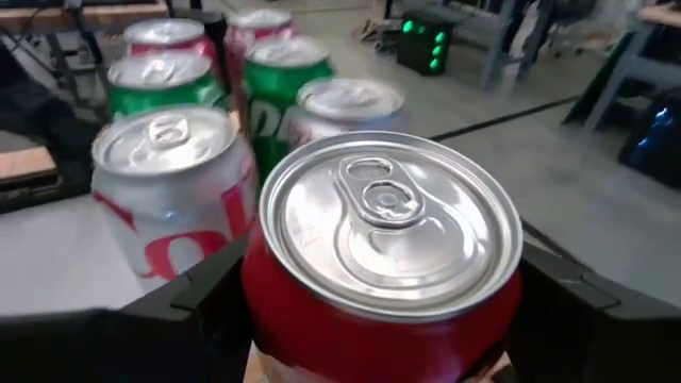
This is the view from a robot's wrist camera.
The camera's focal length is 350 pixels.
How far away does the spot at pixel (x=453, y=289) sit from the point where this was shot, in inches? Estimated at 2.6 in.
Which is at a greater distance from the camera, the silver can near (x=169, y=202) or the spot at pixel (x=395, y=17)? The spot at pixel (x=395, y=17) is further.
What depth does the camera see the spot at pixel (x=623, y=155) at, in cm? Maybe 218.4 cm.
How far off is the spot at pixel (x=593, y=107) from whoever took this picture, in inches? Approximately 99.1 in.
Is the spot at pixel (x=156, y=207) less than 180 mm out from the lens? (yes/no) Yes
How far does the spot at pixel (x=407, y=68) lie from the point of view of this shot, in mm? Roughly 3328 mm from the viewpoint.
